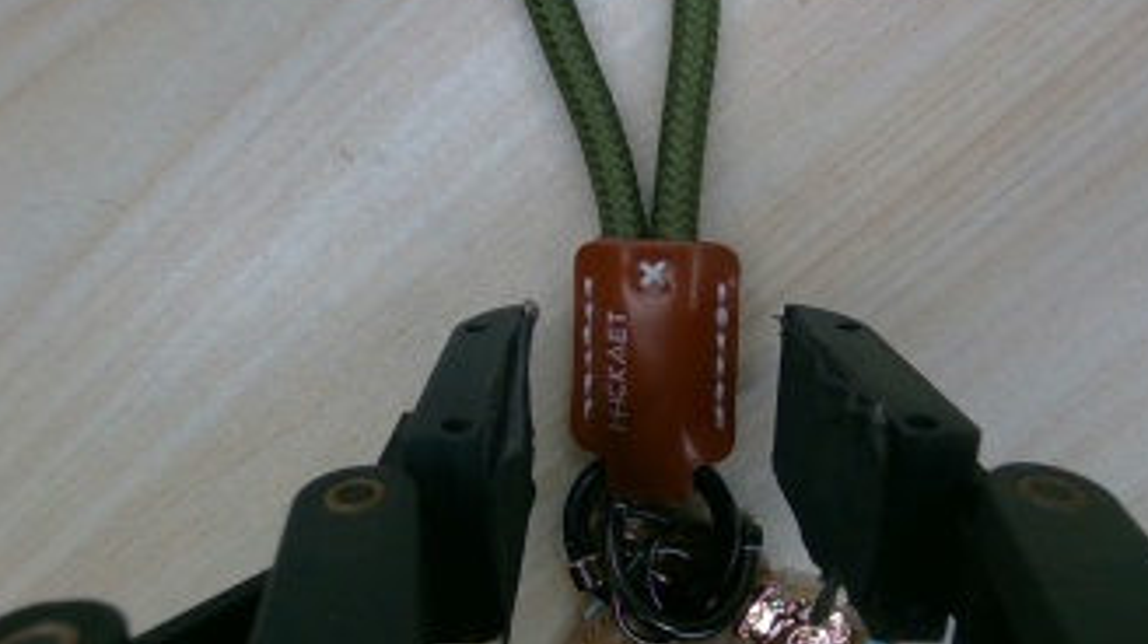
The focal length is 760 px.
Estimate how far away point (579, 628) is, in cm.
12.5
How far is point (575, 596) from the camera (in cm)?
13.0
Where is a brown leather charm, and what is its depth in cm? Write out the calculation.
Pixel: (652, 285)
Edges: (650, 499), (658, 244)
Span in pixels = √((658 - 650)² + (499 - 244)²) = 255 px
Real span ≈ 3.9 cm
Depth = focal length × real span / span in pixels = 760 × 3.9 / 255 = 11.6 cm
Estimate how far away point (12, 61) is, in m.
0.122
